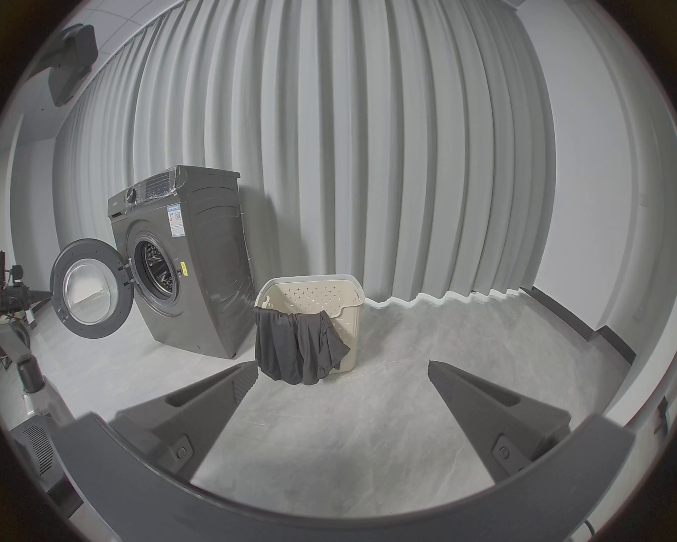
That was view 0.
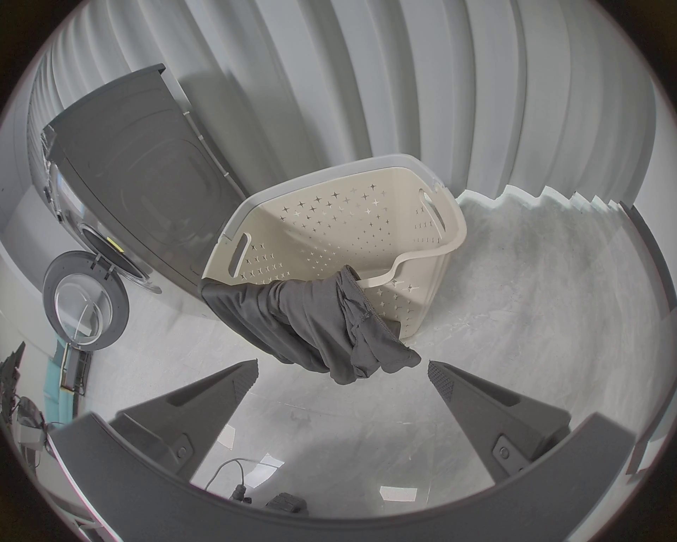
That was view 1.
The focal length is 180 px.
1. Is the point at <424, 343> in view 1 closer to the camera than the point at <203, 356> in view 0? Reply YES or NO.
YES
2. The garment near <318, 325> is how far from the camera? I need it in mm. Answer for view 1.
228
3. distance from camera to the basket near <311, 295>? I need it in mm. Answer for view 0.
824
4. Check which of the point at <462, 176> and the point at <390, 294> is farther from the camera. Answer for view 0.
point at <390, 294>
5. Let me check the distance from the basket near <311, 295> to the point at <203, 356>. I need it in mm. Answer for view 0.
656
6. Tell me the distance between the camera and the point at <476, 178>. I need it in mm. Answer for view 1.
585
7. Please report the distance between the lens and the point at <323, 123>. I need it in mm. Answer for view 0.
801
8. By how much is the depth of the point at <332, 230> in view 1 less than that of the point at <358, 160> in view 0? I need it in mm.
429
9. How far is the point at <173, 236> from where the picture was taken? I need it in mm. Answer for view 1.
375
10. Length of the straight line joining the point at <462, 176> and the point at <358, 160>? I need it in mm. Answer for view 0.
615
